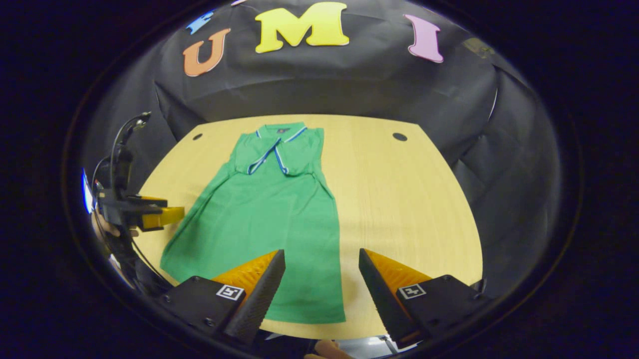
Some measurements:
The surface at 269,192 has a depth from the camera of 33.0 centimetres.
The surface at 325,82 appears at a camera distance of 48.4 centimetres.
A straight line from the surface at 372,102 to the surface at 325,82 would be 20.7 centimetres long.
